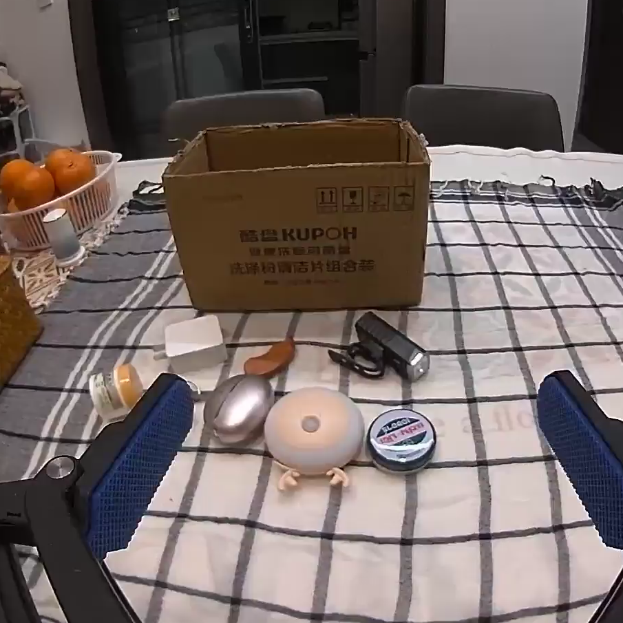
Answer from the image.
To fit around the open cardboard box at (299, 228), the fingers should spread 22.9 cm.
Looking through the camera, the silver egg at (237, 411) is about 28.5 cm away.
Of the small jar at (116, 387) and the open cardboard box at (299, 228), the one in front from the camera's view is the small jar.
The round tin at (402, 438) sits 27.4 cm from the camera.
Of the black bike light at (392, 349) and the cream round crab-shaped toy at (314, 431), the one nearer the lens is the cream round crab-shaped toy.
